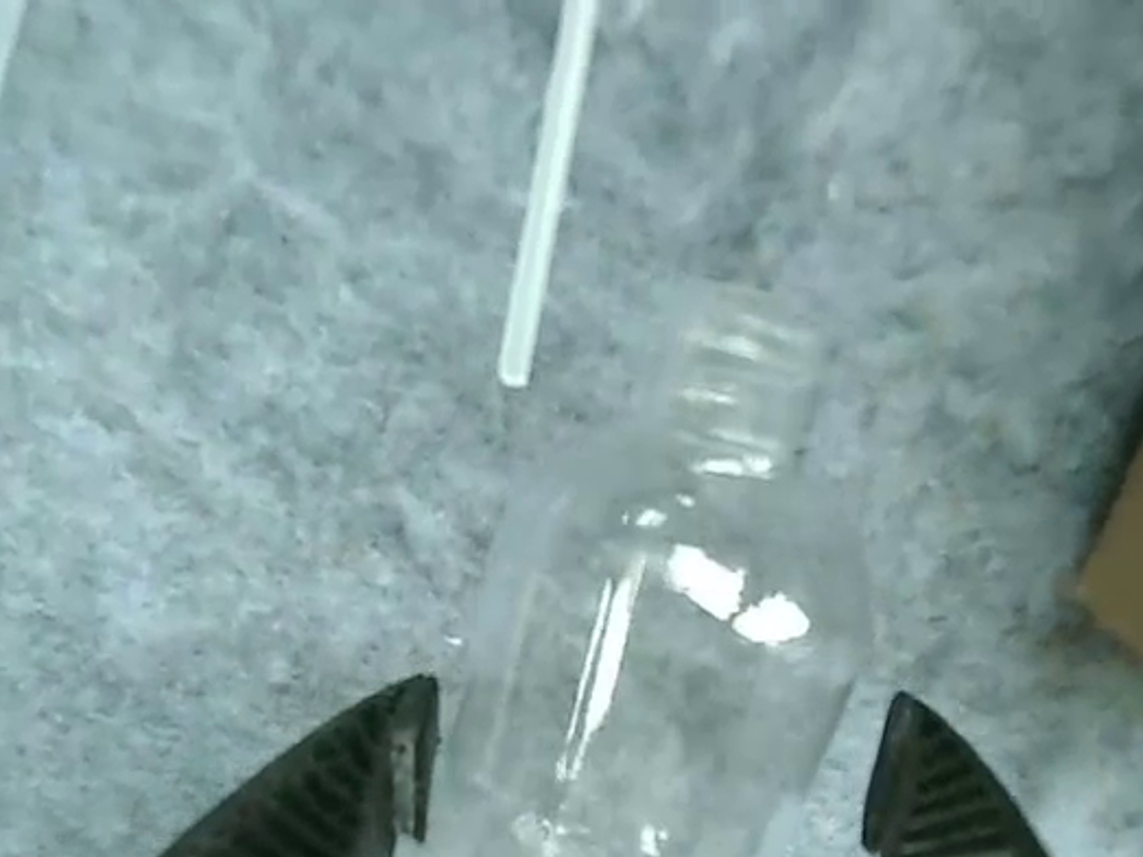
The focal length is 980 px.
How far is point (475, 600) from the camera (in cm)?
13.5
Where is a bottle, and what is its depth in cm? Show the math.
Location: (672, 628)
Edge pixels: (468, 640), (828, 742)
Size in the image = √((828 − 468)² + (742 − 640)²) = 374 px
True size ≈ 5.4 cm
Distance from the camera = focal length × true size / size in the image = 980 × 5.4 / 374 = 14.1 cm
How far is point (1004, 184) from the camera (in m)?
0.113
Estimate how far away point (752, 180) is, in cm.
11.3
